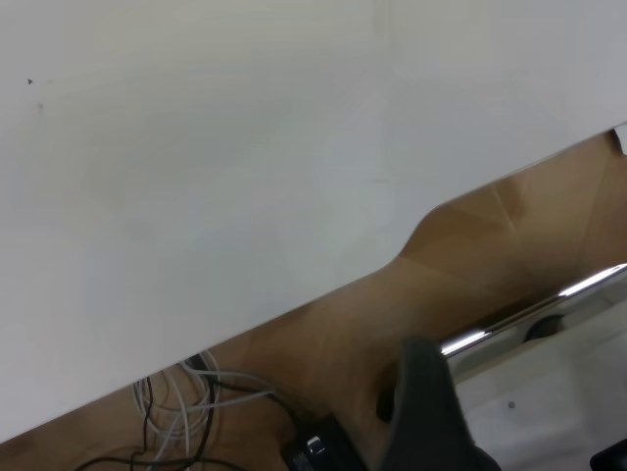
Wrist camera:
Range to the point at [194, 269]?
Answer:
0.438 m.
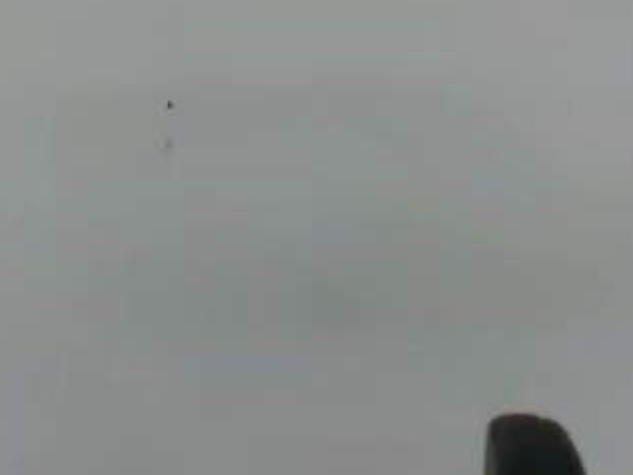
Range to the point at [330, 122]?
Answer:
0.546 m.
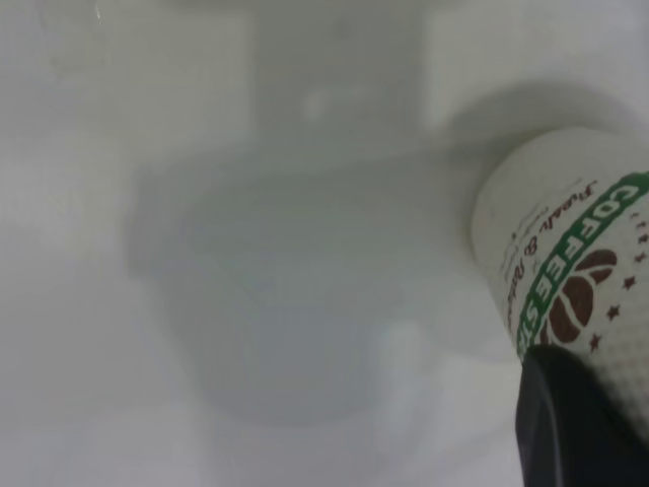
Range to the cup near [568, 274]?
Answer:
0.139 m.
